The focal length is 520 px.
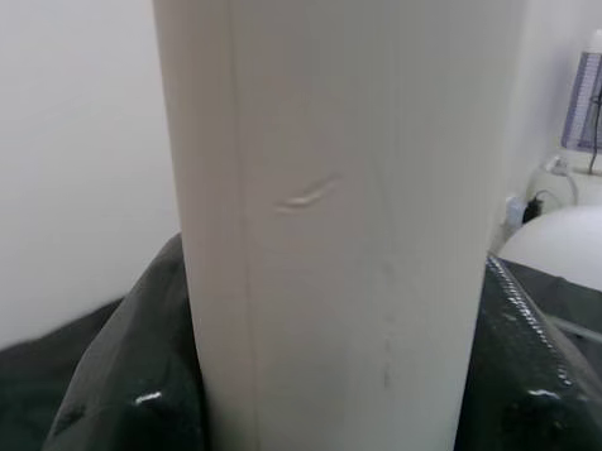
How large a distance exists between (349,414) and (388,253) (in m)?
0.02

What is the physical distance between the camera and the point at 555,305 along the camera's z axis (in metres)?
0.60

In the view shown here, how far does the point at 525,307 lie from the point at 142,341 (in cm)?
4.7

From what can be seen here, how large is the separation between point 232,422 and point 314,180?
3.1 cm

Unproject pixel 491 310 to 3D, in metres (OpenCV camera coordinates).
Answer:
(0.024, 0.011, 0.065)

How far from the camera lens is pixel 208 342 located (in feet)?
0.20

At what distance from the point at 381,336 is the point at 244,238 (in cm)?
1.8

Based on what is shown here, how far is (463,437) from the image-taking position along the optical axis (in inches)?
2.50

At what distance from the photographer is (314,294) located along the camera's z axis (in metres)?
0.06

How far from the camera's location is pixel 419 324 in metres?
0.06

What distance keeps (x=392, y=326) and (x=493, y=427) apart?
18 millimetres

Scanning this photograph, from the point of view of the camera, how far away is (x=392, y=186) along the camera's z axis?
0.179ft

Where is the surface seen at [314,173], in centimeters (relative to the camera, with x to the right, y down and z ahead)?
(0.1, -0.6, 5.5)

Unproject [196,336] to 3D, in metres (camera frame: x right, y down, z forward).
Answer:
(-0.013, 0.014, 0.062)

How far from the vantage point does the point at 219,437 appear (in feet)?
0.21

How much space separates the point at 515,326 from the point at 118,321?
1.95 inches

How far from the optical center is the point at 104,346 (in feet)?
0.20

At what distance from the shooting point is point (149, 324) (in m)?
0.06
